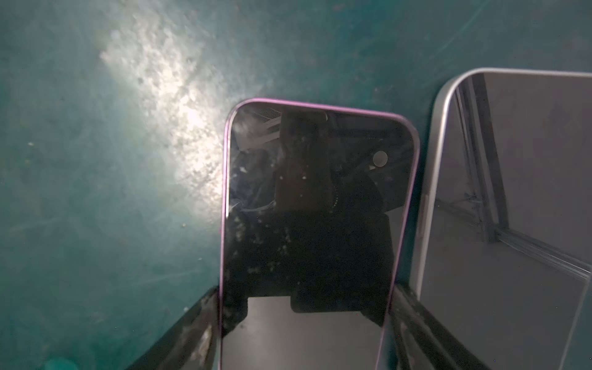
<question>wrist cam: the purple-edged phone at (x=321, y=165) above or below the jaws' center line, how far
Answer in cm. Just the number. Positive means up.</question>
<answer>+5.8</answer>
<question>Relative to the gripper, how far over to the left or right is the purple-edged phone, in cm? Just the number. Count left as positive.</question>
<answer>-0.7</answer>
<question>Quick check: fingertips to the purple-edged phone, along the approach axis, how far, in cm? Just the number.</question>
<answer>1.1</answer>
